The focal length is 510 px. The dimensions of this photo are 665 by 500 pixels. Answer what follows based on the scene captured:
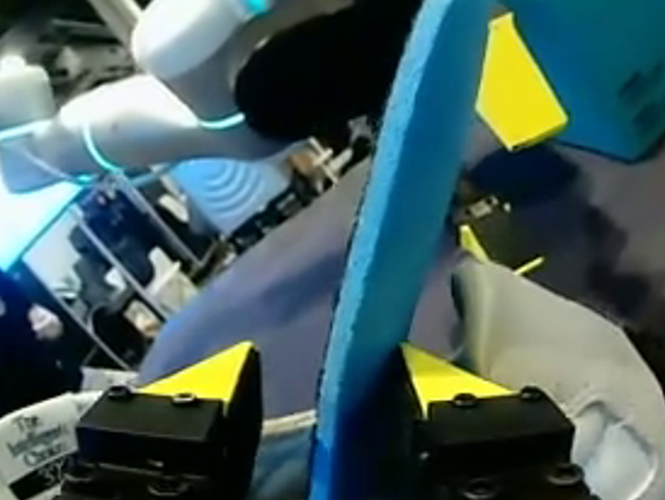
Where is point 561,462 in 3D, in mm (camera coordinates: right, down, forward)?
(40, 39, 78)

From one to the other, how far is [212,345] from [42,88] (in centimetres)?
40.1

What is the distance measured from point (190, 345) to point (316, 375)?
38.4 centimetres

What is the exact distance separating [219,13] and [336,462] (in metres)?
0.308

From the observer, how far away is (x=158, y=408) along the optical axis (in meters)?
0.091

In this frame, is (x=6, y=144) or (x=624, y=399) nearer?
(x=624, y=399)

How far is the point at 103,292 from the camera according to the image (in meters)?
3.718

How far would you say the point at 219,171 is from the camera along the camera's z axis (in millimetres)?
3335

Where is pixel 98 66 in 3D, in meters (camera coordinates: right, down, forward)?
(-3.630, -2.699, 6.899)

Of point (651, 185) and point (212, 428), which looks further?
point (651, 185)

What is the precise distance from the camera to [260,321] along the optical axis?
59.6 centimetres

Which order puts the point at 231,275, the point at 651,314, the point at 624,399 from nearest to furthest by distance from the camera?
the point at 624,399, the point at 651,314, the point at 231,275

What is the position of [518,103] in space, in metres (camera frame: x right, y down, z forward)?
(0.056, -0.043, 0.142)

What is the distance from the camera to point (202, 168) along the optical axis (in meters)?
3.323

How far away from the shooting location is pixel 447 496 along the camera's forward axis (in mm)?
74

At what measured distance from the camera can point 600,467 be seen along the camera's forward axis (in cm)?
9.8

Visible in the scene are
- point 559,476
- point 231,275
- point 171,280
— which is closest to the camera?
point 559,476

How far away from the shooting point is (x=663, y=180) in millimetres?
255

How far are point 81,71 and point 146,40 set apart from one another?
25.823 feet

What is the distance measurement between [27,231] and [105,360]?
1.396m

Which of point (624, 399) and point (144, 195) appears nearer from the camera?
point (624, 399)

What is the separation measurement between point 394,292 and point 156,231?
4737mm

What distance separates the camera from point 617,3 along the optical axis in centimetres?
24.7
